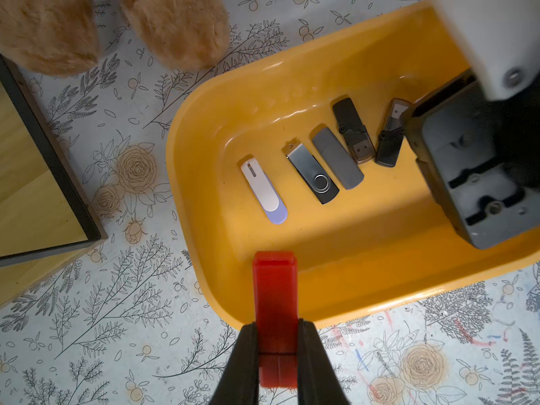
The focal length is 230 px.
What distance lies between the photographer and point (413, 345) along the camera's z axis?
201mm

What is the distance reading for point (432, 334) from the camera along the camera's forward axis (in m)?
0.200

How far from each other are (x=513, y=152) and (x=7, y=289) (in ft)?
1.244

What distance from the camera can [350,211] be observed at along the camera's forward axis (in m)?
0.201

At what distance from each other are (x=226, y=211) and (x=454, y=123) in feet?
0.550

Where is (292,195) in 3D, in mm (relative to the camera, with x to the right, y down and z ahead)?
(20, -6, 204)

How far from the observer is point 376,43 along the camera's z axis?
15.4cm

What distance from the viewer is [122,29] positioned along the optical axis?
0.216 metres

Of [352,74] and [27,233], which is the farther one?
[27,233]

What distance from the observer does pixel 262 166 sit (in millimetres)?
206

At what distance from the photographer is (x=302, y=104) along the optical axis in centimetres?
20.2

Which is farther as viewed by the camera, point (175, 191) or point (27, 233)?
point (27, 233)

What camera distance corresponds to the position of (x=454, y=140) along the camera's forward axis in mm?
98

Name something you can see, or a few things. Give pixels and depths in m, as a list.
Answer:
- red usb flash drive (274,294): 0.076 m

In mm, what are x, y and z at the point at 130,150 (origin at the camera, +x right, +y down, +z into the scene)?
(-131, -46, 217)

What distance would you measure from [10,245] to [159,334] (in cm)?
15.8

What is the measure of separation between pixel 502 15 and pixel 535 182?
6.1 cm

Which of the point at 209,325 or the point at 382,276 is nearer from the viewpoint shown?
the point at 382,276
